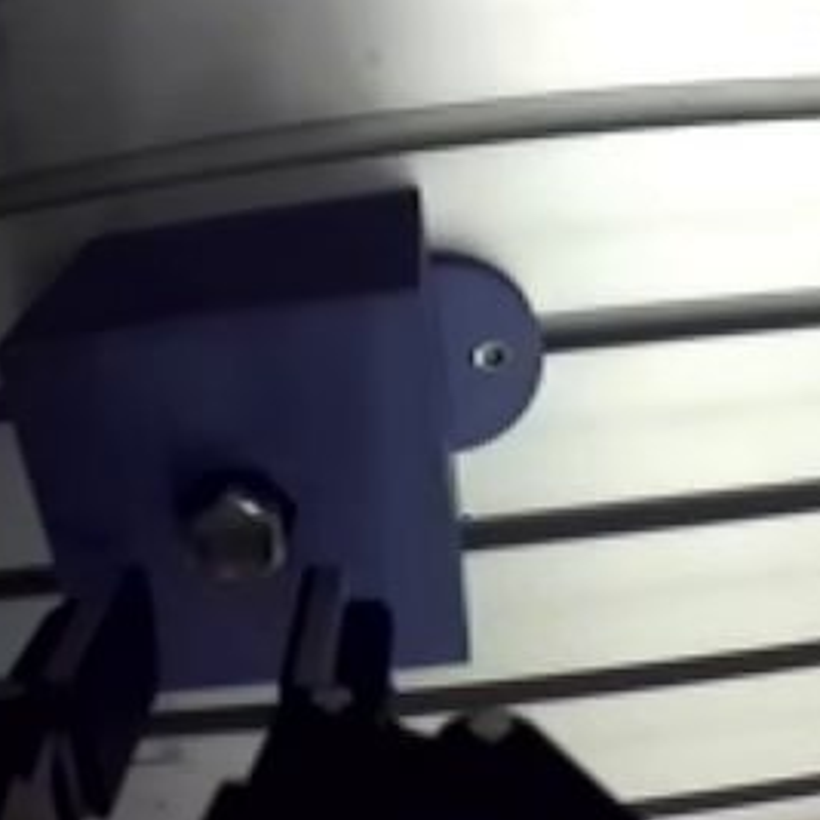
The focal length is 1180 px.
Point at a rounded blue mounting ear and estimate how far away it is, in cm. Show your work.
Position in the image: (480, 305)
Edge pixels: (475, 258), (502, 431)
Span in the image = √((502 - 475)² + (431 - 258)²) = 175 px
Actual span ≈ 3.9 cm
Distance from the camera = focal length × actual span / span in the image = 1180 × 3.9 / 175 = 26.3 cm
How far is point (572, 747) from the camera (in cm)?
32.2
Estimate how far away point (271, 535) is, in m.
0.197
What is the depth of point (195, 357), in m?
0.191
